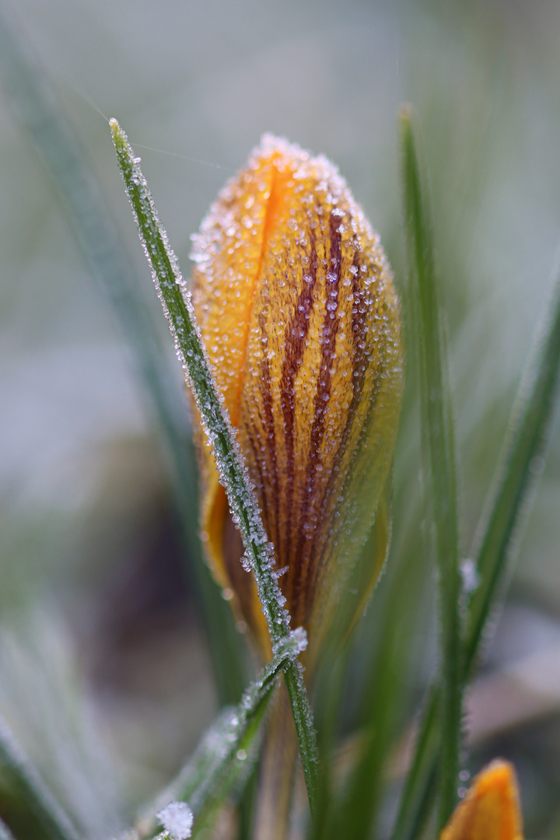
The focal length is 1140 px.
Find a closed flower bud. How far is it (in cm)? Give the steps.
Location: (297, 376)
Opposite edges: (288, 145), (309, 640)
Span in the image = √((309 − 288)² + (640 − 145)²) = 495 px
Real span ≈ 3.0 cm
Distance = focal length × real span / span in the image = 1140 × 3.0 / 495 = 6.9 cm
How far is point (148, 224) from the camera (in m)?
0.06
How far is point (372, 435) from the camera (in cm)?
6.9
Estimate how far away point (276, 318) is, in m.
0.07
